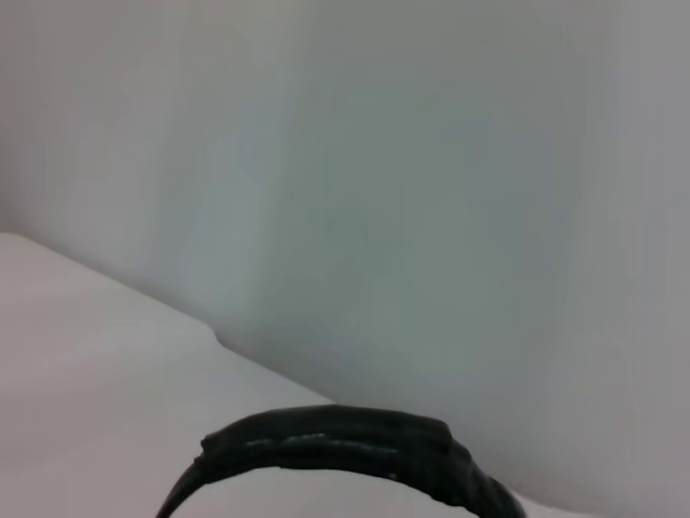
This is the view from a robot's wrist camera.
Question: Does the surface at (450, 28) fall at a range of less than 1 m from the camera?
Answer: yes

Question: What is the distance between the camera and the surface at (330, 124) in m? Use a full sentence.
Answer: The camera is separated from the surface at (330, 124) by 0.559 m.

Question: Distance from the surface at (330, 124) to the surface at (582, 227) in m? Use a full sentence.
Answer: The surface at (582, 227) and the surface at (330, 124) are 0.232 m apart.

